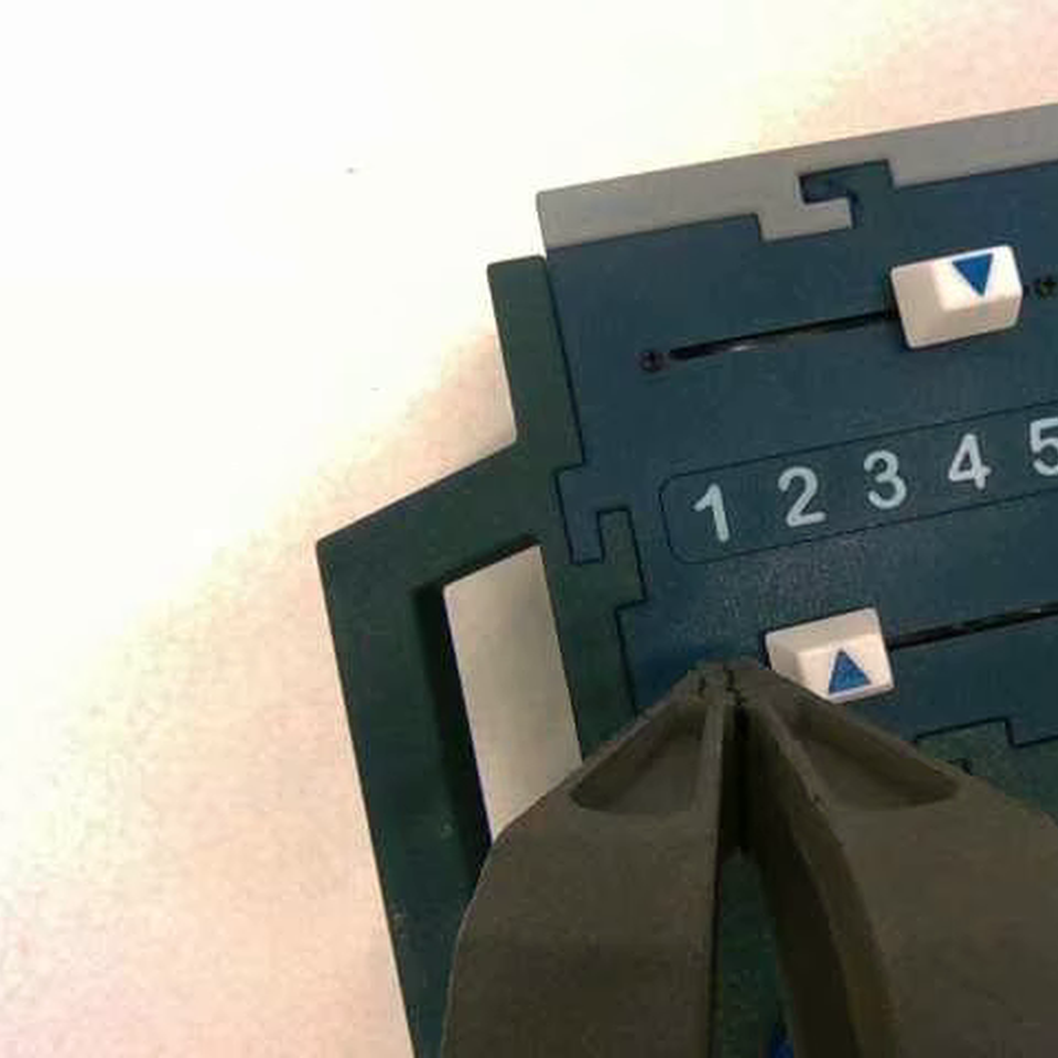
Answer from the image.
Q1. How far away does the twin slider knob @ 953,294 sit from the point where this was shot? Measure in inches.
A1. 6.0 in.

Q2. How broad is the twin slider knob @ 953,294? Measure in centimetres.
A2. 1.4 cm.

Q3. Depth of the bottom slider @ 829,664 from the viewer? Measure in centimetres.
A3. 14.9 cm.

